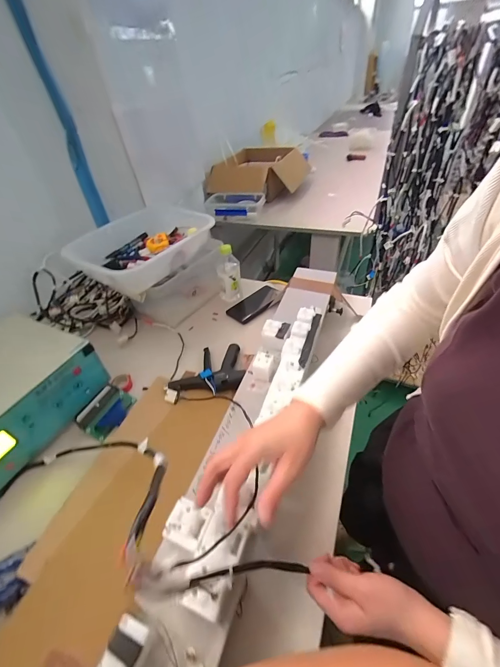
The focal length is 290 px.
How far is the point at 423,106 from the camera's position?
2.745ft

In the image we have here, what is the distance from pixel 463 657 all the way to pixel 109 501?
1.511 feet

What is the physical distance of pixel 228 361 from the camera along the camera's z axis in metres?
0.667

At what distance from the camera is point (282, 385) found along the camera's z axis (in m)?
0.499

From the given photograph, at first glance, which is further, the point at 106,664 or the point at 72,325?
the point at 72,325

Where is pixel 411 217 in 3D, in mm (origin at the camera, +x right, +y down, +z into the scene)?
(585, -418, 1066)

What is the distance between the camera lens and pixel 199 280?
2.740 ft

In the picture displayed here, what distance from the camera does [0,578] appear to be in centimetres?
41.2

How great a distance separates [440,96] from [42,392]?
1202mm

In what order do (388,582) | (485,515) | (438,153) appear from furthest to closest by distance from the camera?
1. (438,153)
2. (388,582)
3. (485,515)

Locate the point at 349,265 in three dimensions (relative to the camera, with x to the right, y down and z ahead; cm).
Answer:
(83.5, -56.9, 248.6)

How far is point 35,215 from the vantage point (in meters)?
1.067

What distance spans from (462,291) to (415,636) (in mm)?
335

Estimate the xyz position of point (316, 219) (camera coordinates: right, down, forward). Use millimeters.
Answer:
(395, -677, 1749)

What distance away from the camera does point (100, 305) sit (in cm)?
82.6

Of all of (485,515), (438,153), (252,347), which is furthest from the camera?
(438,153)

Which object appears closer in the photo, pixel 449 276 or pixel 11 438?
pixel 449 276

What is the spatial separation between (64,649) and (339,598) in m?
0.331

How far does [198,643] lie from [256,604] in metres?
0.094

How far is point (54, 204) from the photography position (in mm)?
1032

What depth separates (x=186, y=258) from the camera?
2.396 feet

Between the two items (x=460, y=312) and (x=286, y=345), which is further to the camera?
(x=286, y=345)

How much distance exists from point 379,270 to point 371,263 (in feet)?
0.149
